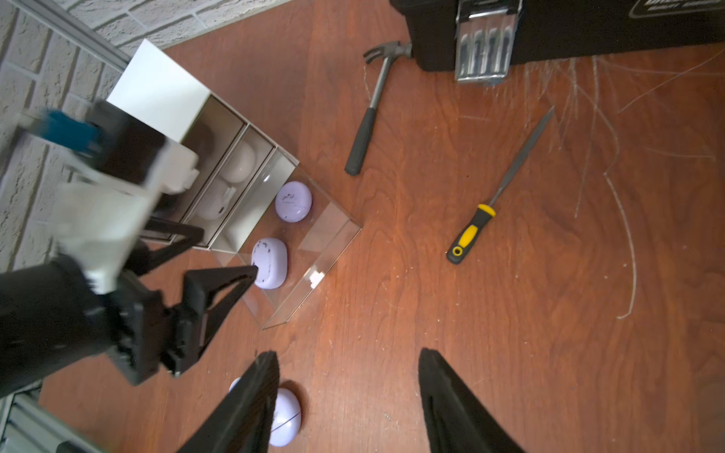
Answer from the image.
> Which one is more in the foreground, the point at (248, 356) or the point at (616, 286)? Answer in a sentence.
The point at (616, 286) sits closer.
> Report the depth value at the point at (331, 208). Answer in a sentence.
That's 321 mm.
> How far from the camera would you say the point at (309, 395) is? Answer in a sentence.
It's 283 mm away.
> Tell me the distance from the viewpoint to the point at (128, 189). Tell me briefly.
Roughly 156 mm.
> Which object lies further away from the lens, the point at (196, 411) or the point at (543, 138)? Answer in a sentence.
That would be the point at (196, 411).
